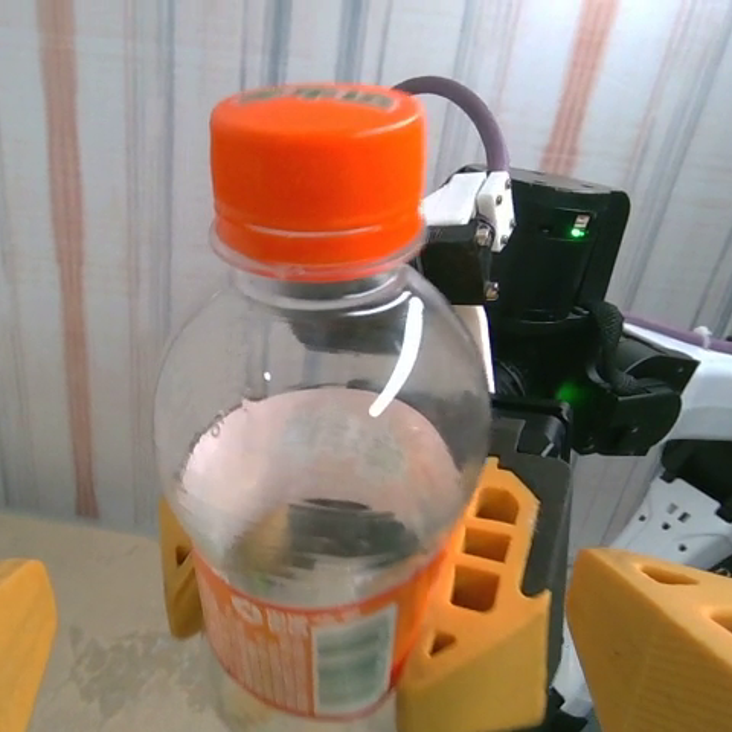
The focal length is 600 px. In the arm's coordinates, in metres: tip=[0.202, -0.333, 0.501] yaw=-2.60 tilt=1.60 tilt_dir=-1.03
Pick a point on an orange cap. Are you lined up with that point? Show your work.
Orange cap: at (316, 168)
Where the gripper would land if it went straight down: (304, 579)
Gap right in the picture ≈ -0.004 m
Gap up in the picture ≈ 0.005 m
Picture right, in the arm's axes = (cos(yaw), sin(yaw)) = (cos(-2.60), sin(-2.60)) = (-0.857, -0.516)
Picture up, in the arm's axes = (-sin(yaw), cos(yaw)) = (0.516, -0.857)
Move = gap right × picture right + gap up × picture up = -0.004 × (-0.857, -0.516) + 0.005 × (0.516, -0.857) = (0.006, -0.002) m
Goal = tip + move = (0.202, -0.333) + (0.006, -0.002) = (0.208, -0.335) m
Distance to move = √(0.006² + (-0.002)²) = 0.006 m
Lined up (within 0.02 m)? 0.006 < 0.02, so yes
